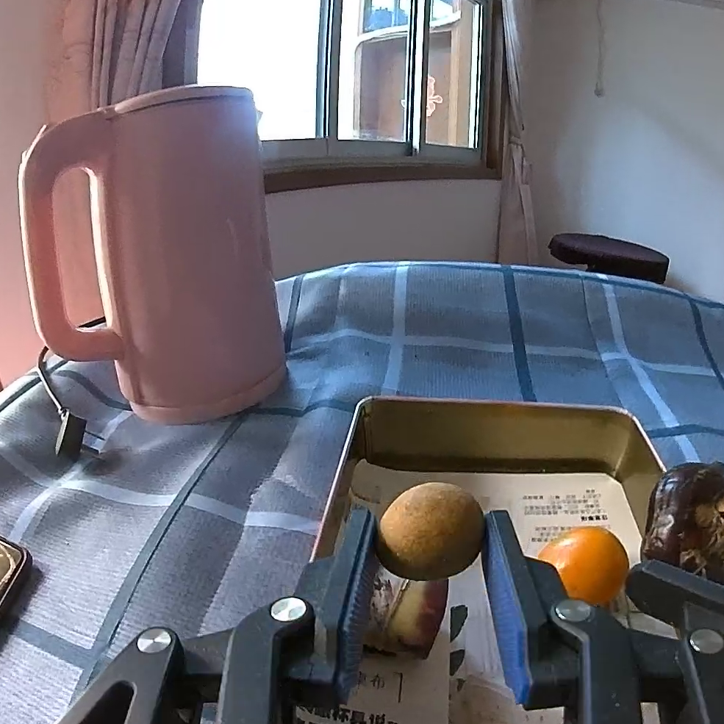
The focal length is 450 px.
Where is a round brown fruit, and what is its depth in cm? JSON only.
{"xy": [434, 528], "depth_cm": 10.7}
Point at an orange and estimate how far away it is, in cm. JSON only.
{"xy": [589, 558], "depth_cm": 16.4}
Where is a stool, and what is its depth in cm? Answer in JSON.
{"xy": [610, 256], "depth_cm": 191.8}
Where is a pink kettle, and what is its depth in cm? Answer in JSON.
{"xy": [190, 336], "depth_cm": 27.0}
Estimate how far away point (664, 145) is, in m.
1.92
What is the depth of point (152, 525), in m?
0.20
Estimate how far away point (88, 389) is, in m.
0.29
